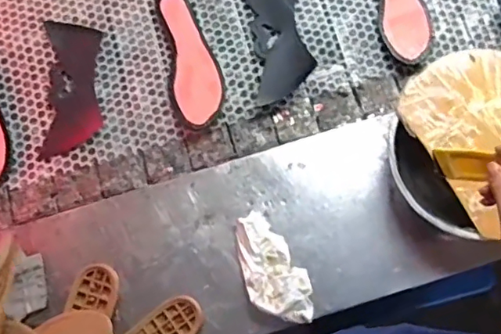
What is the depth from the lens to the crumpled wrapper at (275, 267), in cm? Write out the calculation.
Edge pixels: (256, 210), (285, 322)
True size across the view ≈ 14.9 cm
Size in the image = sqrt((285 - 256)^2 + (322 - 210)^2) = 116 px
Focal length ≈ 530 px
Depth = focal length * true size / size in the image = 530 * 14.9 / 116 = 68.1 cm
